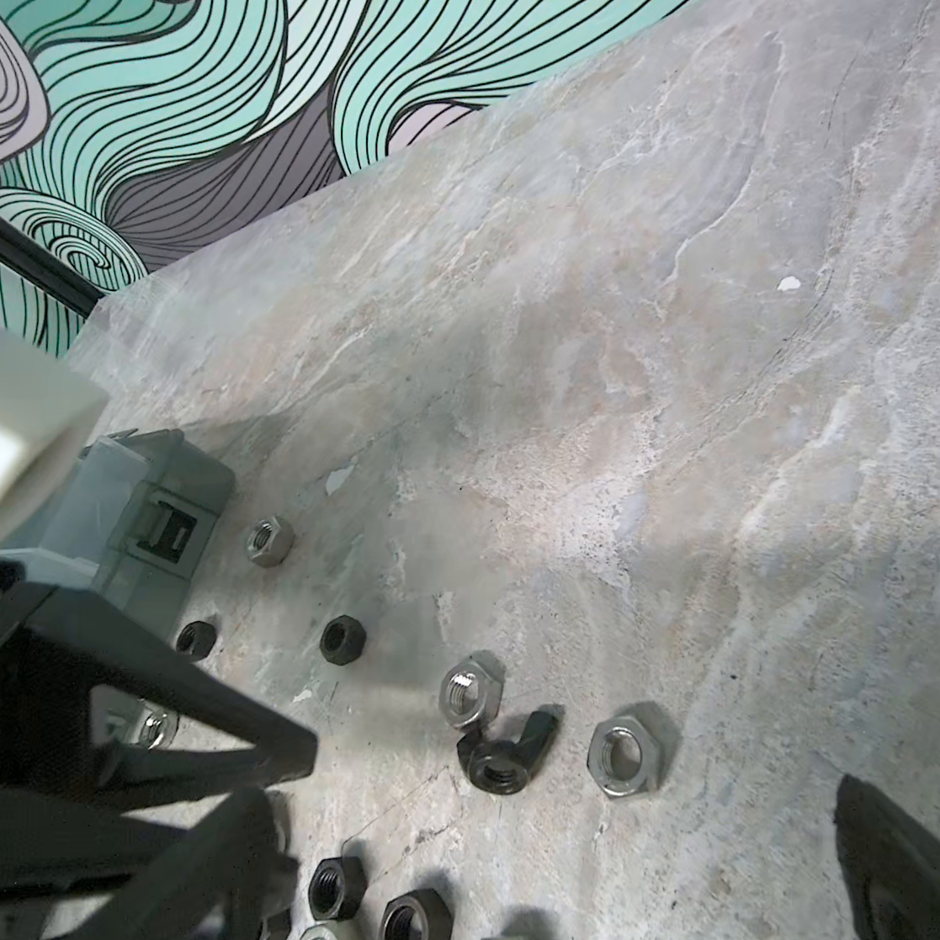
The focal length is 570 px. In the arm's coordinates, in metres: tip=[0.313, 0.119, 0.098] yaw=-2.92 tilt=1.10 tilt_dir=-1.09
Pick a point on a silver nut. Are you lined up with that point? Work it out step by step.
Silver nut: at (624, 750)
Going straight down, the gripper lands at: (687, 842)
Gap right in the picture ~ -0.015 m
Gap up in the picture ~ 0.024 m
Picture right, in the arm's axes = (cos(yaw), sin(yaw)) = (cos(-2.92), sin(-2.92)) = (-0.976, -0.220)
Picture up, in the arm's axes = (-sin(yaw), cos(yaw)) = (0.220, -0.976)
Move = gap right * picture right + gap up * picture up = -0.015 * (-0.976, -0.220) + 0.024 * (0.220, -0.976) = (0.020, -0.020) m
New position = tip + move = (0.313, 0.119) + (0.020, -0.020) = (0.333, 0.099) m
Distance to move = sqrt(0.020**2 + (-0.020)**2) = 0.028 m
Lined up (within 0.02 m)? 0.028 >= 0.02, so no
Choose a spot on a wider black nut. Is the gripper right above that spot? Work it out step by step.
Wider black nut: at (337, 884)
Going straight down, the gripper lands at: (687, 842)
Gap right in the picture ~ -0.131 m
Gap up in the picture ~ -0.009 m
Picture right, in the arm's axes = (cos(yaw), sin(yaw)) = (cos(-2.92), sin(-2.92)) = (-0.976, -0.220)
Picture up, in the arm's axes = (-sin(yaw), cos(yaw)) = (0.220, -0.976)
Move = gap right * picture right + gap up * picture up = -0.131 * (-0.976, -0.220) + (-0.009) * (0.220, -0.976) = (0.126, 0.038) m
New position = tip + move = (0.313, 0.119) + (0.126, 0.038) = (0.439, 0.157) m
Distance to move = sqrt(0.126**2 + 0.038**2) = 0.132 m
Lined up (within 0.02 m)? 0.132 >= 0.02, so no
